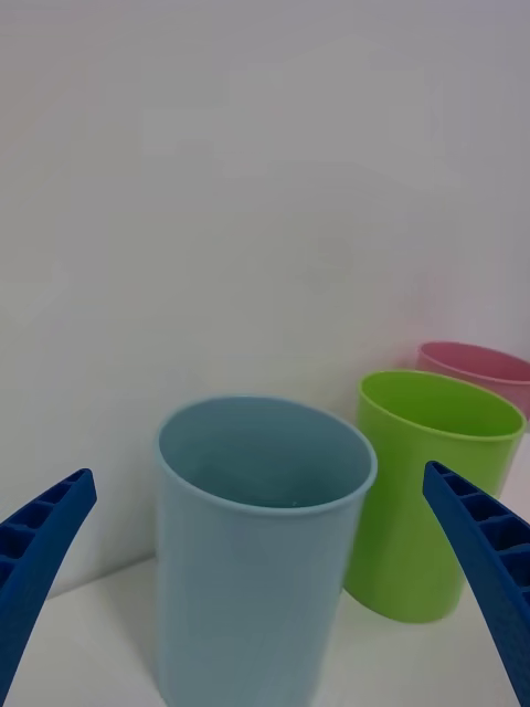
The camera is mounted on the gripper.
### What depth would a depth sensor at the camera report for the light blue bin near column 254, row 552 (centimeters)?
Around 26 cm.

### Estimate the distance between the camera and the spot at pixel column 321, row 72. Report lengths in centimeters.
43 cm.

### Is the spot at pixel column 248, row 67 nearer the camera than the spot at pixel column 84, row 173, or is it the reverse?
That would be the spot at pixel column 84, row 173.

### Work out which of the spot at pixel column 82, row 418 and the spot at pixel column 214, row 621 is closer to the camera.
Closer: the spot at pixel column 214, row 621

